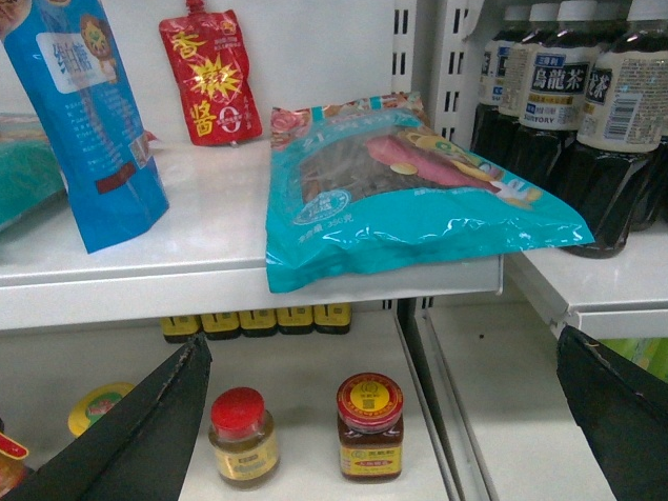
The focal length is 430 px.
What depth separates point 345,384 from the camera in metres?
0.462

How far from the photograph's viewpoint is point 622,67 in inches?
12.66

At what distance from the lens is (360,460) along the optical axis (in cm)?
44.5

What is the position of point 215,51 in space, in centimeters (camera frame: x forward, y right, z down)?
(51.9, -14.4, -24.3)

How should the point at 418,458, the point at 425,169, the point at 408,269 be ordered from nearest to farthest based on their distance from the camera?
the point at 408,269
the point at 425,169
the point at 418,458

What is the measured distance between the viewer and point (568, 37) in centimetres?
38.3

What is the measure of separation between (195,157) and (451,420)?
1.561 feet

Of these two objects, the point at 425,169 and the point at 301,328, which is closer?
the point at 425,169

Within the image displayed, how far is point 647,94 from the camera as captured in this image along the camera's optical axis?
32.0 centimetres

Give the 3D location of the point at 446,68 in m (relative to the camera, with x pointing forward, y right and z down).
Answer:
(0.568, 0.151, -0.244)

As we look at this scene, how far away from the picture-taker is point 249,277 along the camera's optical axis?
288 millimetres

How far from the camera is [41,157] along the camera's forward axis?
36.0 centimetres

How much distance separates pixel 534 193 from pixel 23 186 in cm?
39.0

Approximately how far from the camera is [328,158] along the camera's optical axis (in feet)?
1.280

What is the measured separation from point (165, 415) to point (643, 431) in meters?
0.087

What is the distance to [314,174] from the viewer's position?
369 millimetres

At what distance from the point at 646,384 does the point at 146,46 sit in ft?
1.949

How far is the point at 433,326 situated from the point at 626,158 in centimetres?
43.0

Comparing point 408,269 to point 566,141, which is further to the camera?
point 566,141

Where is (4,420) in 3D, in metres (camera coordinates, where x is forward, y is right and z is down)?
(0.569, -0.443, 0.230)

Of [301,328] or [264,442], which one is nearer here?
[264,442]

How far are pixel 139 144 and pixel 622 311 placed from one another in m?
0.414

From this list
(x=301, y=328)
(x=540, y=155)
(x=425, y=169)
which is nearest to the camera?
(x=425, y=169)
